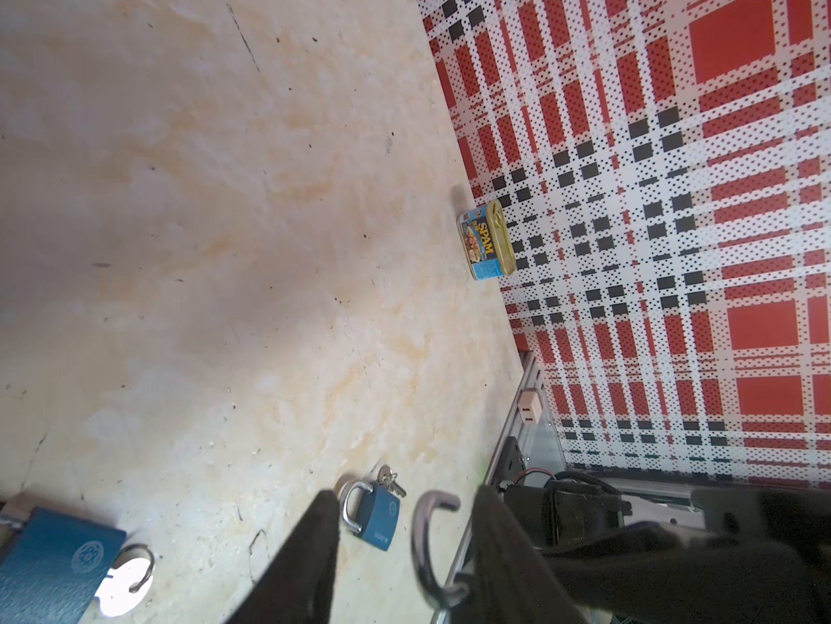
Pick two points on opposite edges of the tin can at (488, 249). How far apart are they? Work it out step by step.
Real size ≈ 9.4 cm
Edges: (478, 207), (495, 276)
Size in pixels = √((495 - 478)² + (276 - 207)²) = 71 px
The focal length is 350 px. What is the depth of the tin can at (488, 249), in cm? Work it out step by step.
Distance from the camera = focal length × real size / size in pixels = 350 × 9.4 / 71 = 46.3 cm
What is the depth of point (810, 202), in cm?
43.7
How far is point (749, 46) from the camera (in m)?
0.41
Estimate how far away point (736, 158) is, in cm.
45.2
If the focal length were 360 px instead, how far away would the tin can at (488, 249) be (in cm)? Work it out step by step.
Distance from the camera = focal length × real size / size in pixels = 360 × 9.4 / 71 = 47.7 cm
